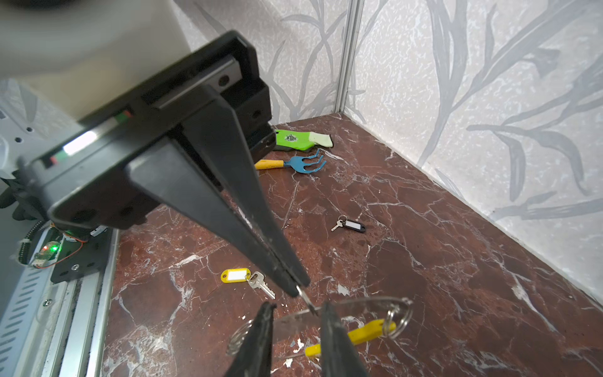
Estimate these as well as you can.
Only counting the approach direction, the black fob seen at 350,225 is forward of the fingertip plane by 29.1 centimeters.
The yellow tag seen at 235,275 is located 29.1 centimeters from the end effector's fingertips.
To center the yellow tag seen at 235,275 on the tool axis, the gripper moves 9.5 centimeters to the left and 19.1 centimeters down.
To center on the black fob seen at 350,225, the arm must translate right.
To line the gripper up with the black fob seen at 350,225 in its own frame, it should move 11.9 centimeters to the right and 16.7 centimeters down.
